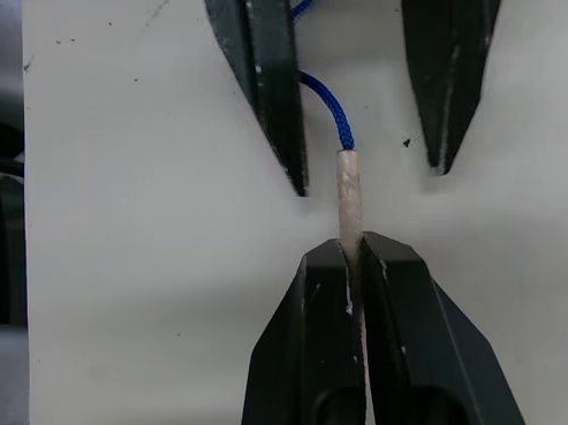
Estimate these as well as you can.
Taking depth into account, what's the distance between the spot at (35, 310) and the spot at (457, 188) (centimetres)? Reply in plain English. My estimate is 11.4 cm.
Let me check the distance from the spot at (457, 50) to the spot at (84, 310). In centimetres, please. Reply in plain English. Approximately 10.7 cm.
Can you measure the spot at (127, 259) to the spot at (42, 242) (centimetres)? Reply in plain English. Close to 2.4 cm.
